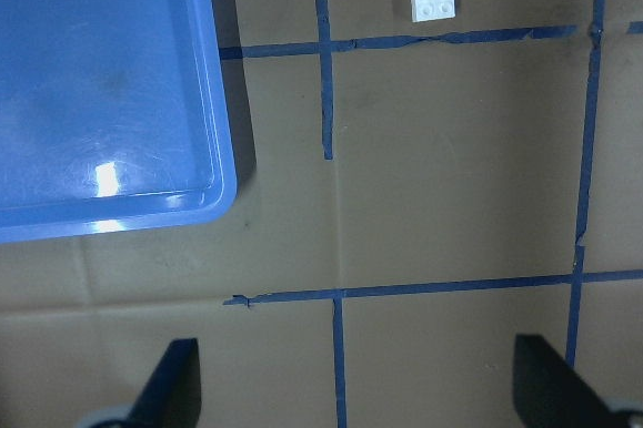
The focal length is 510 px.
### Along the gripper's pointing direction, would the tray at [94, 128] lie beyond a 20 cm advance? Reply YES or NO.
YES.

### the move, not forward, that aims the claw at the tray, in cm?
Left by 21.2 cm; up by 6.0 cm.

